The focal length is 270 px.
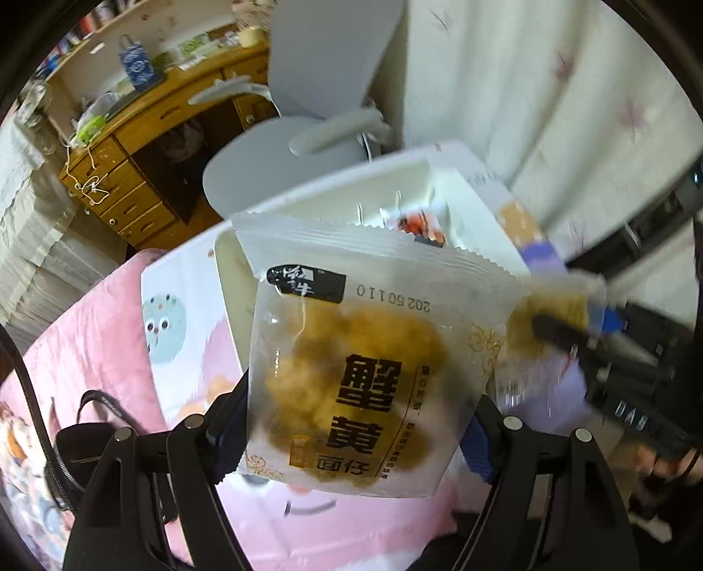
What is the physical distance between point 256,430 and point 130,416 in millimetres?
589

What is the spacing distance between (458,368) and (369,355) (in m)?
0.028

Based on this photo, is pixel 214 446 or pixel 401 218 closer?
pixel 214 446

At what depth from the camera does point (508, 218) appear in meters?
0.369

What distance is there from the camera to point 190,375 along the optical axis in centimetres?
31.0

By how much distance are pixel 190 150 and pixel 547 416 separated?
5.452ft

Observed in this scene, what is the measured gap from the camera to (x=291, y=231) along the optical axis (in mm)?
75

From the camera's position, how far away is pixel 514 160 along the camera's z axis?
0.358 m

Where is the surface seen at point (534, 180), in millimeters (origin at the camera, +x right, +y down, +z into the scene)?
(298, -189, 334)

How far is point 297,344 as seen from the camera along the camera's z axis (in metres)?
0.076

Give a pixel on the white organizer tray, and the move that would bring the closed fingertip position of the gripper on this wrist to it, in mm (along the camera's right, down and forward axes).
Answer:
(334, 193), offset (-18, -159, 179)

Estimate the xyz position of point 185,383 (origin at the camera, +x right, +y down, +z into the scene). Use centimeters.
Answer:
(-22.4, 11.6, 30.6)

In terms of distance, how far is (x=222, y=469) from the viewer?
6.4 centimetres

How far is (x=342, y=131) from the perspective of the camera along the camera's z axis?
0.437 meters

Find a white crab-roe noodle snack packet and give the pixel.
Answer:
(365, 374)

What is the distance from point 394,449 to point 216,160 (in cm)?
94.0

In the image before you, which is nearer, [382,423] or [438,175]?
[382,423]

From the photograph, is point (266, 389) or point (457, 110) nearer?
point (266, 389)

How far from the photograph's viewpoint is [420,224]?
32.0cm
